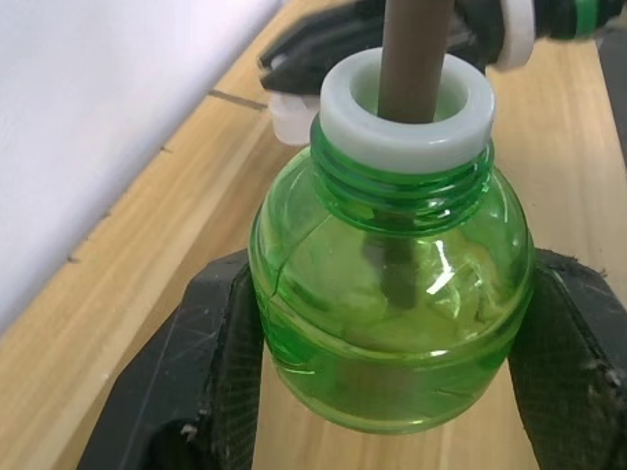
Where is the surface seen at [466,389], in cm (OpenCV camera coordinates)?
(2.2, 2.3, 8.0)

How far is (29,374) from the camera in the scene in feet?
0.783

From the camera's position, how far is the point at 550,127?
0.360m

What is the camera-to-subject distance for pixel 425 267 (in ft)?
0.226

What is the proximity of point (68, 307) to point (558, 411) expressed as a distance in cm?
24.4

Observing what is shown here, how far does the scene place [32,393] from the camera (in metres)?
0.232

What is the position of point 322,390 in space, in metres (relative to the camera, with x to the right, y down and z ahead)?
(0.001, 0.023, 0.081)

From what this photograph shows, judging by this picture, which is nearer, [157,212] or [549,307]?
[549,307]

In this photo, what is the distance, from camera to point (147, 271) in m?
0.279

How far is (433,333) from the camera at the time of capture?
7.1 cm

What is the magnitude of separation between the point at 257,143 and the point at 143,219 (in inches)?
3.59

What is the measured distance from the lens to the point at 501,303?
0.073 meters

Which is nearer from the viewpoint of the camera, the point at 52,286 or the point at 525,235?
the point at 525,235

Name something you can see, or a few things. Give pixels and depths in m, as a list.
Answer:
- green bottle (391,304): 0.070 m

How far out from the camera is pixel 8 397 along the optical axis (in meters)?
0.232

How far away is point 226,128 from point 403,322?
1.027ft
